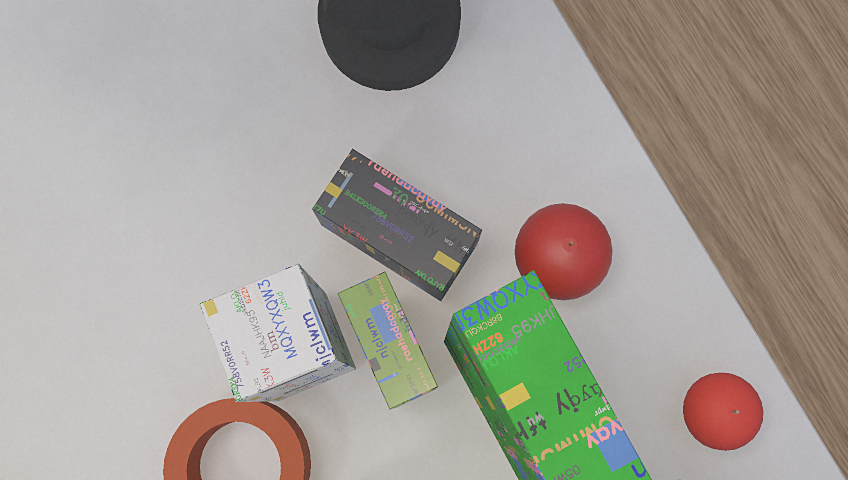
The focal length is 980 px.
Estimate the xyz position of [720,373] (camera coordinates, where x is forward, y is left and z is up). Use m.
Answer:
(0.811, -0.246, -0.111)

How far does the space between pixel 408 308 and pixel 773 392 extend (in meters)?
0.32

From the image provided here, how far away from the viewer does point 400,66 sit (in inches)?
33.69

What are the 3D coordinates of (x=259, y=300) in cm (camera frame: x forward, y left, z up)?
(66.3, 11.2, -4.1)

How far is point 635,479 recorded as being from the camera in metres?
0.56

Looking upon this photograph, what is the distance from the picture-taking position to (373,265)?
0.86 metres

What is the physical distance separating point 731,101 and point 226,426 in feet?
3.67

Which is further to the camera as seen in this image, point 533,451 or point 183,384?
point 183,384

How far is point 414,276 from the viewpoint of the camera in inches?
31.41

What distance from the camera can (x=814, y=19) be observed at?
5.434 feet

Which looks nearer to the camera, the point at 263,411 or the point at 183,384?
the point at 263,411

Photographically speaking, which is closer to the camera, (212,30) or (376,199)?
(376,199)

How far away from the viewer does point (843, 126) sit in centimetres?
162.6

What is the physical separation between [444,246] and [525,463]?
21.1cm

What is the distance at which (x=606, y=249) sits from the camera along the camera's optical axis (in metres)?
0.80

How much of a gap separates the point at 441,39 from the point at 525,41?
0.282 feet

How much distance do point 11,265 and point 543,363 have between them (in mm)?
528

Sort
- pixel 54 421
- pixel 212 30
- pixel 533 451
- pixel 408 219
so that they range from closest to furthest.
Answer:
1. pixel 533 451
2. pixel 408 219
3. pixel 54 421
4. pixel 212 30

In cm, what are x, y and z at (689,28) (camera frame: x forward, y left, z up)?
(165.4, -45.0, 35.8)

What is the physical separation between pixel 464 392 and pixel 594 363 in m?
0.12

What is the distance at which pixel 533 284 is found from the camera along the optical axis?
57.4 centimetres

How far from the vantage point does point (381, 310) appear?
68.1cm

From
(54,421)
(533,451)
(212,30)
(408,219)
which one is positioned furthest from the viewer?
(212,30)
